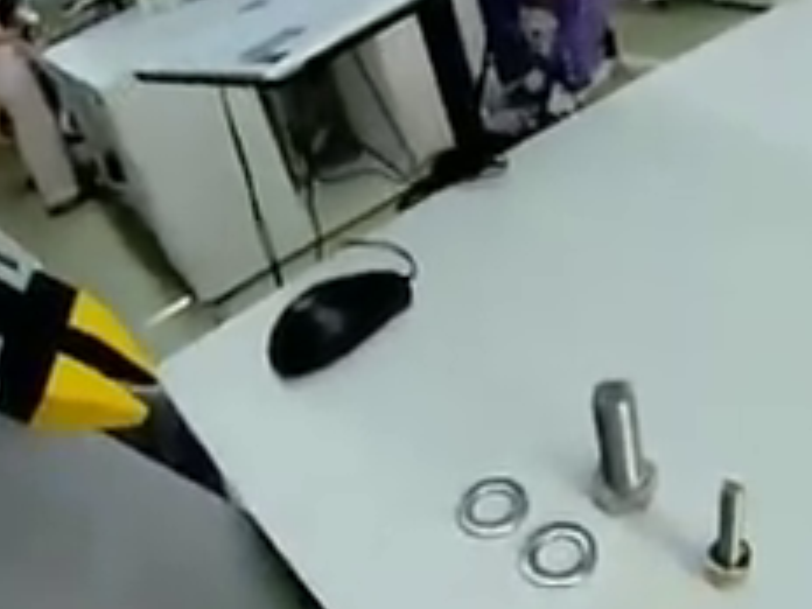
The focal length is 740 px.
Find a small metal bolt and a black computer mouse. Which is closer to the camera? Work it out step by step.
Small metal bolt: pixel (624, 481), depth ≈ 32.3 cm
Black computer mouse: pixel (344, 306), depth ≈ 50.3 cm
Depths: 32.3 < 50.3
Closer to the camera: small metal bolt
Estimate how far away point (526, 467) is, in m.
0.373
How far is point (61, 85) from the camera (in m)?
2.622
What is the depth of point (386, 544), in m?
0.362
